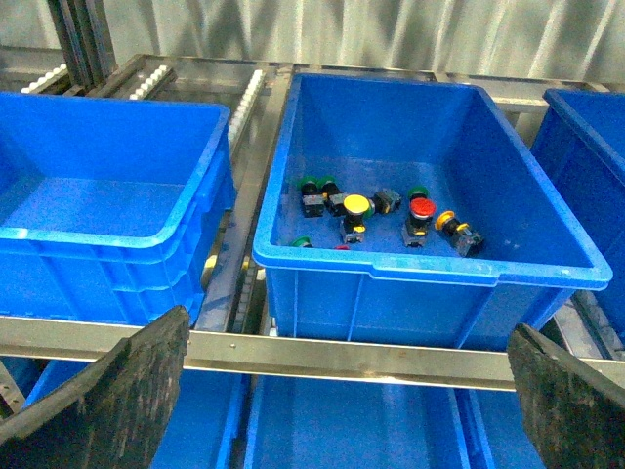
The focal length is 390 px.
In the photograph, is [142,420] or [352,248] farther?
[352,248]

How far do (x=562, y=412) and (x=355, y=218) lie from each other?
0.572m

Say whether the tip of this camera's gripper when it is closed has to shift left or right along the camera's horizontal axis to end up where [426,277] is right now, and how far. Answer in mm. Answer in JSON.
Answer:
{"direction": "right", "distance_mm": 102}

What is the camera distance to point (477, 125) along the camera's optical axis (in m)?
0.709

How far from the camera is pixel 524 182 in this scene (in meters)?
0.528

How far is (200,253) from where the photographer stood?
1.691 feet

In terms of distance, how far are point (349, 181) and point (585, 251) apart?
45.5cm

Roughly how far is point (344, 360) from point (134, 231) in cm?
41.1

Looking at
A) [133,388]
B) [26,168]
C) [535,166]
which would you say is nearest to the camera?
[133,388]

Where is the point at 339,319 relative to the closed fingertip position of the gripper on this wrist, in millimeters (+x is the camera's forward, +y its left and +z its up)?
(380, -25, -79)

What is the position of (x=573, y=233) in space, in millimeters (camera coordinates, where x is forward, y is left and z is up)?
(423, -287, 6)

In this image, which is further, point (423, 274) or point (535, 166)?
point (535, 166)

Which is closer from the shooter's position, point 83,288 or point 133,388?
point 133,388

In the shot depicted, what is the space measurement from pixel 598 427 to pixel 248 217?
1.885 feet

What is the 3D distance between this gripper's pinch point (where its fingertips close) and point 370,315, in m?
0.380

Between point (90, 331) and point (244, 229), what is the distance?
25.2cm

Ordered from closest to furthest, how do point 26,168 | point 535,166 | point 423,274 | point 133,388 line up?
point 133,388 → point 423,274 → point 535,166 → point 26,168

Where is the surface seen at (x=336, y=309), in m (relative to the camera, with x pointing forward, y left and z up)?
(0.462, -0.029, -0.084)

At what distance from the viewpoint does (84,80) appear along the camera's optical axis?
1.064m

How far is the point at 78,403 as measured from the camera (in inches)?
2.63

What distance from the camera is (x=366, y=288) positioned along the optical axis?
430 millimetres

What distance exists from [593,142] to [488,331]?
1.169ft

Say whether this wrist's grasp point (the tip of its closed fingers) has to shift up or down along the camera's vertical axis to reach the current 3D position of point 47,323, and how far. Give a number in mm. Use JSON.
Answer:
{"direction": "down", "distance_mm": 78}

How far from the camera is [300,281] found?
42.7cm

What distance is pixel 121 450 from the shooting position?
0.072 meters

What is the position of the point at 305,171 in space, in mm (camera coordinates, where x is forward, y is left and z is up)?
(806, 14, 138)

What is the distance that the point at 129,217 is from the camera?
0.664 metres
